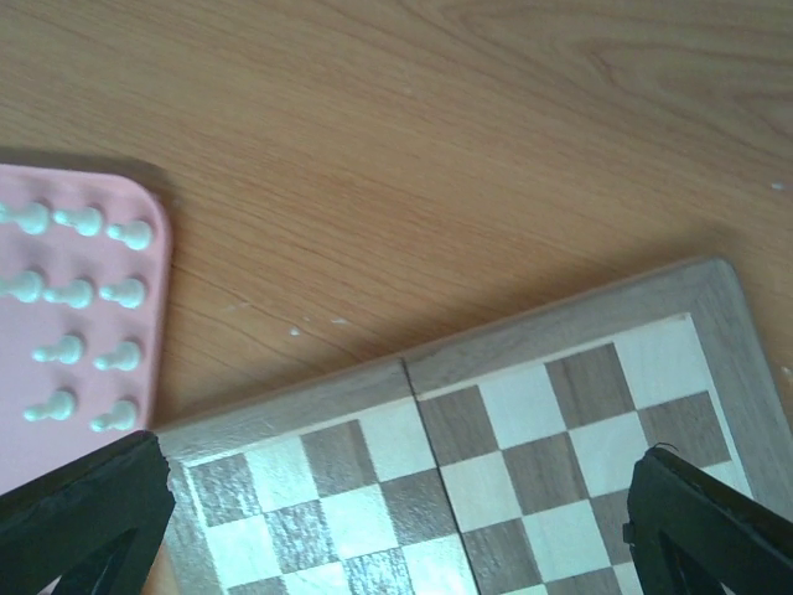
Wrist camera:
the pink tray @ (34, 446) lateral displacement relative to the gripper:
Left by 21.0 centimeters
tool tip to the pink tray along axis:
13.4 centimeters
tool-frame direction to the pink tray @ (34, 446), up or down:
Down
